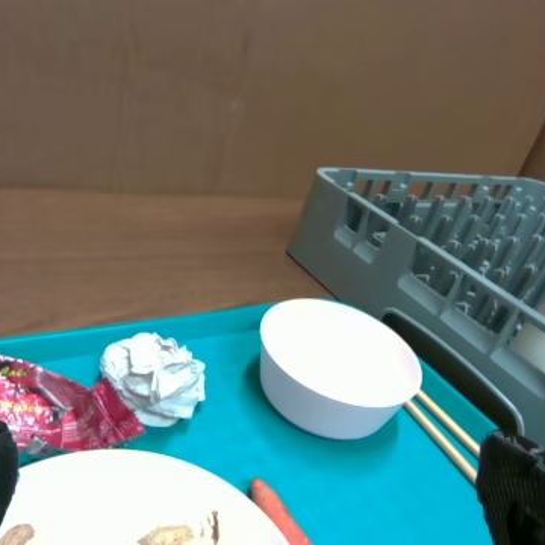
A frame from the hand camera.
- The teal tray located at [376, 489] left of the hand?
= no
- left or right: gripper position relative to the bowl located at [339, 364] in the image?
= left
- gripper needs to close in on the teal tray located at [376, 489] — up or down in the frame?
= down
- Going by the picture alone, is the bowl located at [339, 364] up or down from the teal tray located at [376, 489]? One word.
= up
